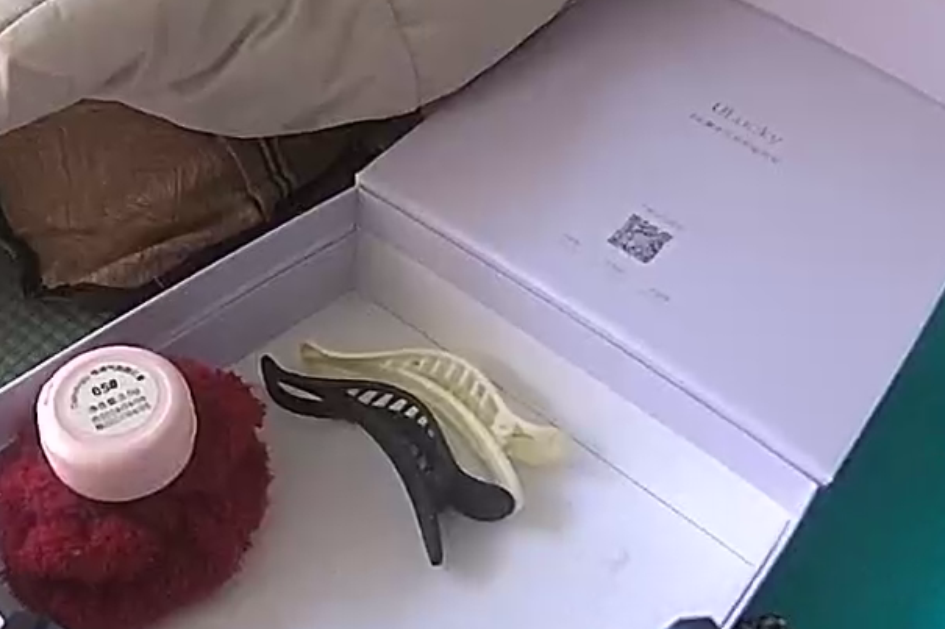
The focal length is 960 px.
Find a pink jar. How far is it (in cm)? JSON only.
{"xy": [117, 422], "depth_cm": 29.0}
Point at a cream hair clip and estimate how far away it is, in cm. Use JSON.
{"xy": [458, 397], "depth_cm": 37.0}
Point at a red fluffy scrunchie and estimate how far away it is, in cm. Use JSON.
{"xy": [127, 526], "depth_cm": 29.4}
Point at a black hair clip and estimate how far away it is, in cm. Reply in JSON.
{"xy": [402, 447], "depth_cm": 35.3}
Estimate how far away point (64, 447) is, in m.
0.284
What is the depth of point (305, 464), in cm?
36.6
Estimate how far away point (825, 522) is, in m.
0.359
